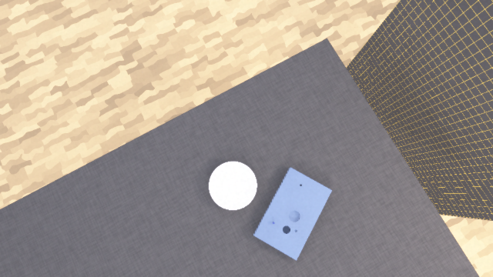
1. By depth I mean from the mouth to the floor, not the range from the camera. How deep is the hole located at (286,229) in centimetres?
1.4
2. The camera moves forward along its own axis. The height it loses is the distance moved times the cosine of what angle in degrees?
10
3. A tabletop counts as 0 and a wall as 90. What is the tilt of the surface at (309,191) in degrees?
0
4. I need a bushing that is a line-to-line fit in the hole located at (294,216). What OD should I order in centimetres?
2.3
